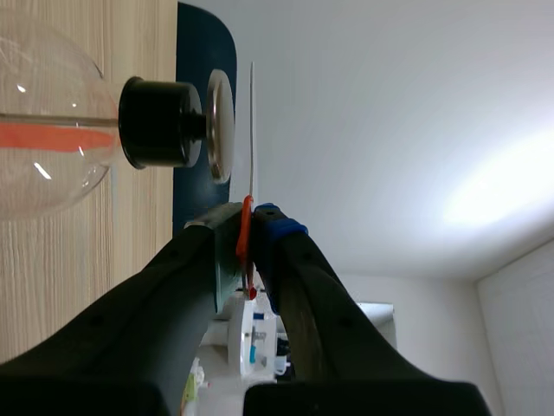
delta depth point <283, 166> vs point <188, 205> (metres)? Leave out the unit. 0.92
Would point <525, 195> be farther from the viewpoint than point <315, 40>? Yes.
Which of point <394, 327> and point <11, 297> is the camera farther from? point <394, 327>
